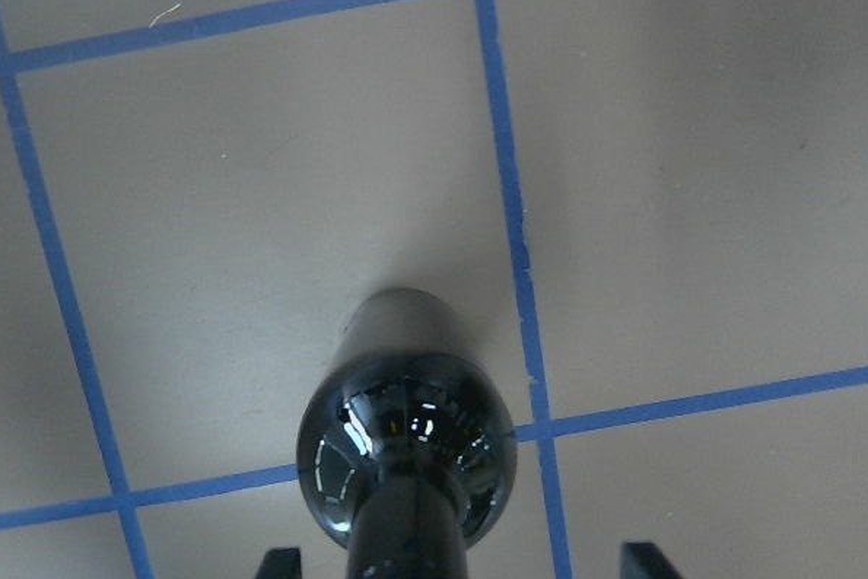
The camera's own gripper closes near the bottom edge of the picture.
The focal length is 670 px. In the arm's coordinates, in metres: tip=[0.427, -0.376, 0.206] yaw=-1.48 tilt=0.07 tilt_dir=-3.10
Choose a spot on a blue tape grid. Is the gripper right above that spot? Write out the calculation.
Blue tape grid: at (5, 61)
Where the gripper would land: (460, 572)
Offset right in the image ≈ -0.210 m
Offset up in the image ≈ 0.163 m
Image right, in the arm's axes = (cos(yaw), sin(yaw)) = (cos(-1.48), sin(-1.48)) = (0.091, -0.996)
Image up, in the arm's axes = (-sin(yaw), cos(yaw)) = (0.996, 0.091)
Move = offset right * image right + offset up * image up = -0.210 * (0.091, -0.996) + 0.163 * (0.996, 0.091) = (0.143, 0.224) m
New position = tip + move = (0.427, -0.376) + (0.143, 0.224) = (0.570, -0.152) m
Length of the move = sqrt(0.143^2 + 0.224^2) = 0.266 m
Lined up (within 0.02 m)? 0.266 >= 0.02, so no
